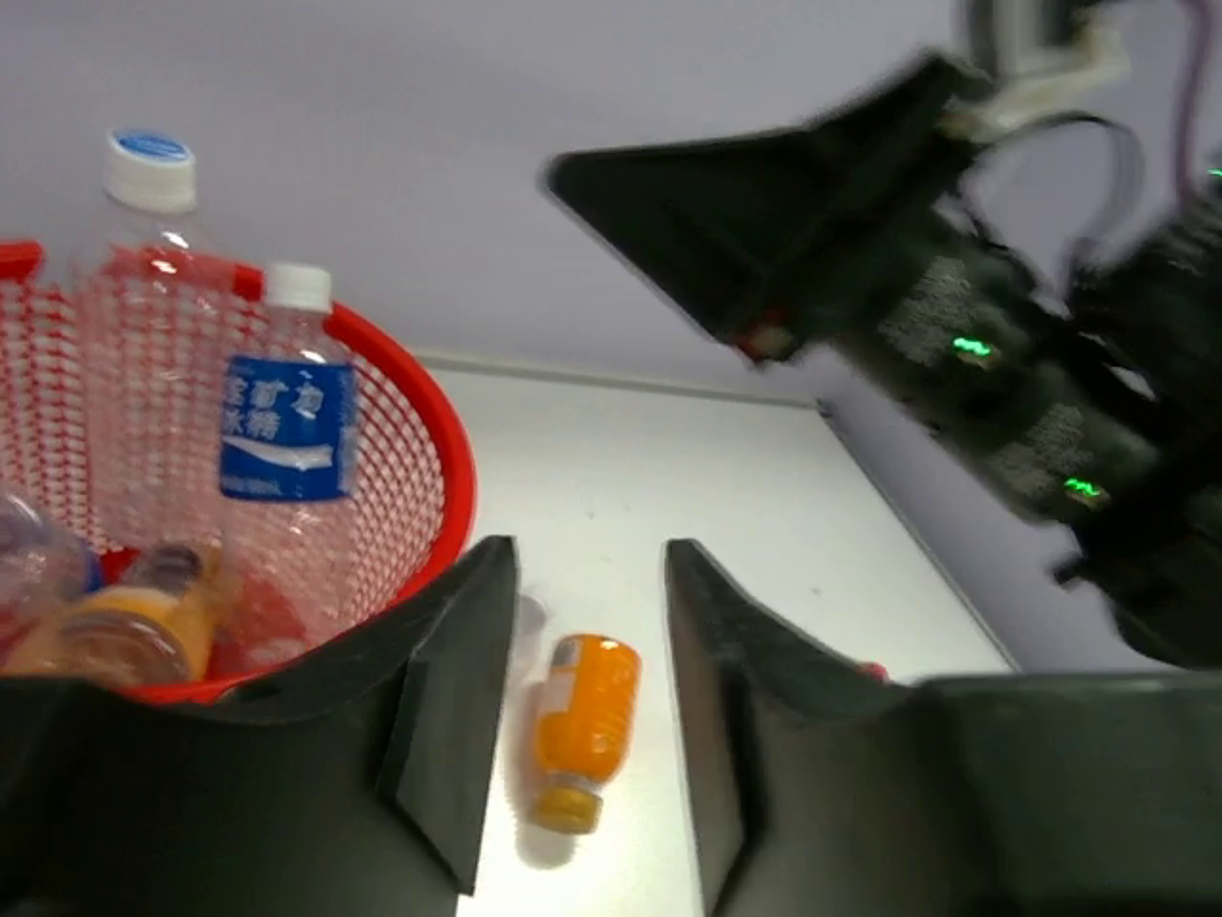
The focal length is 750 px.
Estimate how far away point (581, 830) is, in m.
0.454
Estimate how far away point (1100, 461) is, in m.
0.230
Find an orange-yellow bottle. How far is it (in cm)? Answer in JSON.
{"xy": [587, 702], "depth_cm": 47.6}
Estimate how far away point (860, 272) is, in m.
0.217
